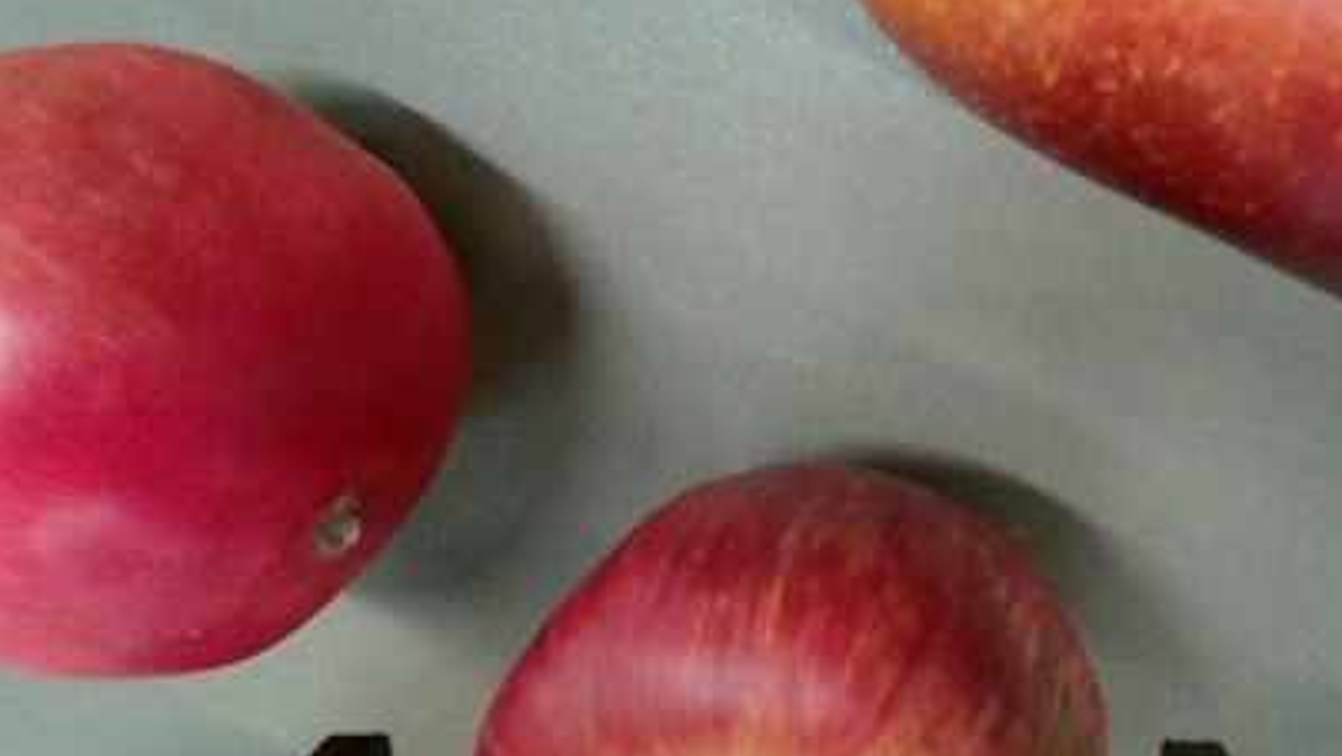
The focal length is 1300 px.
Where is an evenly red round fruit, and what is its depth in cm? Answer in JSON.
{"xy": [124, 334], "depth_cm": 12.9}
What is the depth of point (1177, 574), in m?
0.18
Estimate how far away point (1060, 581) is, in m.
0.18
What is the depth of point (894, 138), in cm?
17.3
